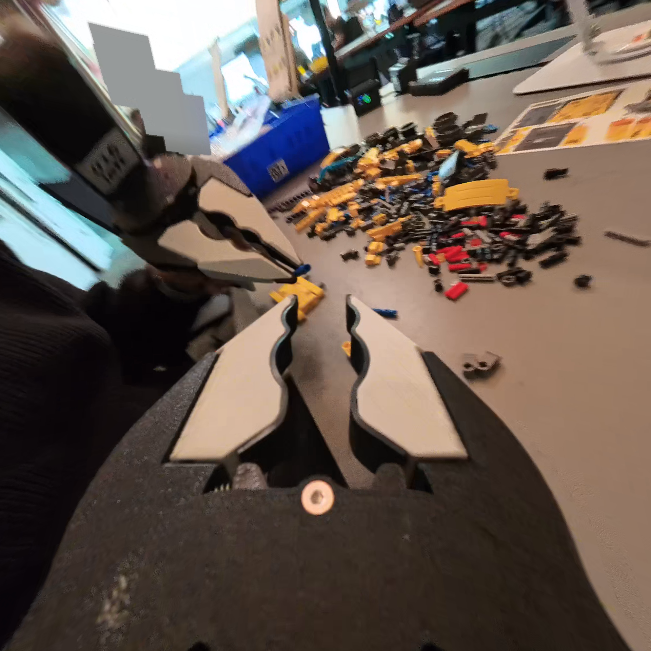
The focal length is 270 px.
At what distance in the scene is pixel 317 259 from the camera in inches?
13.10

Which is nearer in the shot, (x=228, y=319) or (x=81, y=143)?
(x=81, y=143)

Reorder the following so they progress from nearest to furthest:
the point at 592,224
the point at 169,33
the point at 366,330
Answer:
the point at 366,330 → the point at 592,224 → the point at 169,33

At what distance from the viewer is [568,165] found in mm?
250

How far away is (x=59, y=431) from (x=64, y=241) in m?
5.32

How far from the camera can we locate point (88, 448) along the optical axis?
0.20 m

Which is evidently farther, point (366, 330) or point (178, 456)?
point (366, 330)

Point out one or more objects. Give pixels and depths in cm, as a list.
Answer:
- dark low block (438, 82): 54.0 cm
- dark post (332, 54): 143.9 cm

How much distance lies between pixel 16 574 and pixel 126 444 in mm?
162

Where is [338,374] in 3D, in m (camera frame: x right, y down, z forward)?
(0.010, 0.037, 0.207)

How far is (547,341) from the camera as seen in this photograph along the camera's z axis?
159 millimetres

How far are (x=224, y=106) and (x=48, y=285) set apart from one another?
2.45m

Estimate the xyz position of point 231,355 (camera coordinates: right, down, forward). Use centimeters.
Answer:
(-3.2, 1.0, 9.3)

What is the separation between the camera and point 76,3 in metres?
3.98

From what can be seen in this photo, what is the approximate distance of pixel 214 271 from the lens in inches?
7.04

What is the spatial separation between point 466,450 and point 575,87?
1.668ft

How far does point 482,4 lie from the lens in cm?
168.7

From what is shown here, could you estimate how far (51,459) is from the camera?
0.577 ft
